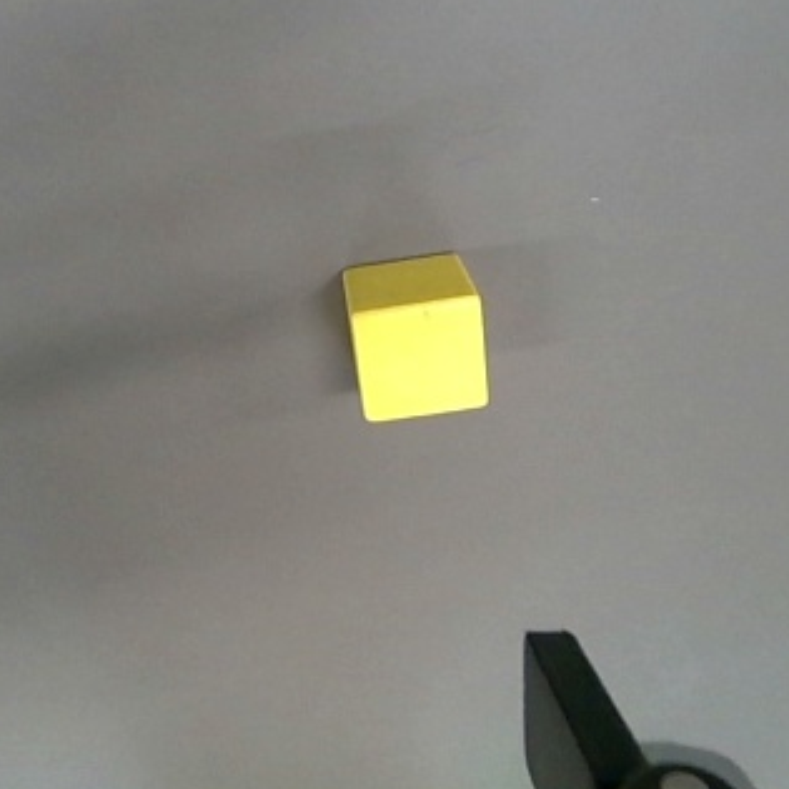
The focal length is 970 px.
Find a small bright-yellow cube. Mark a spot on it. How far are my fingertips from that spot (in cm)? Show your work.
Where the fingertips would meet: pixel (240, 652), depth ≈ 16.4 cm
Small bright-yellow cube: pixel (417, 306), depth ≈ 37.0 cm
Forward = object depth − fingertip depth = 37.0 − 16.4 = 20.6 cm
Right of the fingertips ≈ 5.4 cm
Down from the fingertips ≈ -5.7 cm
Total distance = √(forward² + right² + down²) = √(20.6² + 5.4² + (-5.7)²) = 22.0 cm
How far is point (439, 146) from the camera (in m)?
0.393
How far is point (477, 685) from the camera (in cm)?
50.5
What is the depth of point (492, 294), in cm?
41.9
